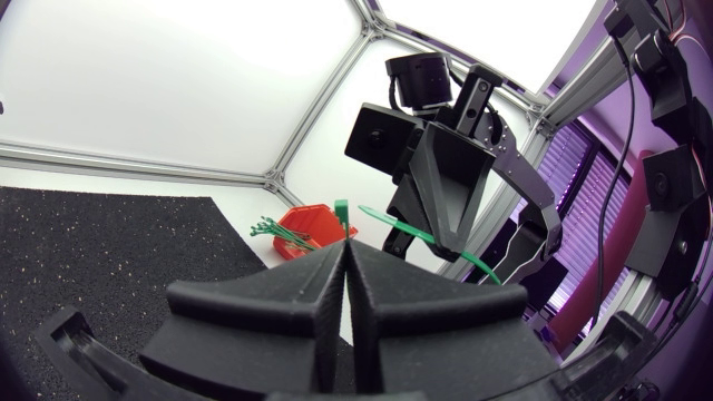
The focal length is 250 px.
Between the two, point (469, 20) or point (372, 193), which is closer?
point (469, 20)

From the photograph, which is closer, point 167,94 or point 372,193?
point 167,94

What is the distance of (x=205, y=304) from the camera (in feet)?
0.128

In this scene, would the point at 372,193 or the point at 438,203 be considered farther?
the point at 372,193

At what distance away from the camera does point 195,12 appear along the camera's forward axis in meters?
0.391

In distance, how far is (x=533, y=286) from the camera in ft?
4.351

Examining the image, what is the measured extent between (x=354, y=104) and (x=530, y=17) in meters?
0.667

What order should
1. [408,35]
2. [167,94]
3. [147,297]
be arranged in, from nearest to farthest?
[147,297] → [167,94] → [408,35]

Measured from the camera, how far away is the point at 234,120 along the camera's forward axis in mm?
700

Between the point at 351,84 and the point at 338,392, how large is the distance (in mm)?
937

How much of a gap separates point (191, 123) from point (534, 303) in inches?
86.48

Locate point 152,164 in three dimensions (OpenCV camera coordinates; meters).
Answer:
(-0.496, -0.045, 0.507)

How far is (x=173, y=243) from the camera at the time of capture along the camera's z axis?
1.286 ft

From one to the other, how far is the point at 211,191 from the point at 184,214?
0.199m

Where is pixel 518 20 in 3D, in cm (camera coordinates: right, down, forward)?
(40.8, -38.1, 40.1)

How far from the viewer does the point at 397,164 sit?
19.0cm

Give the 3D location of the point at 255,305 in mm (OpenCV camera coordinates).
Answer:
(-16, 22, 39)

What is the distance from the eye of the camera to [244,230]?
619mm

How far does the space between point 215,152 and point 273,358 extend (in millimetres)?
791

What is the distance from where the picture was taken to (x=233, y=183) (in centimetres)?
79.6

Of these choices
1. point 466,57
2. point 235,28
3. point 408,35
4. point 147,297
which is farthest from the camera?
point 408,35

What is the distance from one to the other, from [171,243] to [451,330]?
1.651ft

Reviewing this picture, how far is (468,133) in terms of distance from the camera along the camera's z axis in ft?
0.491
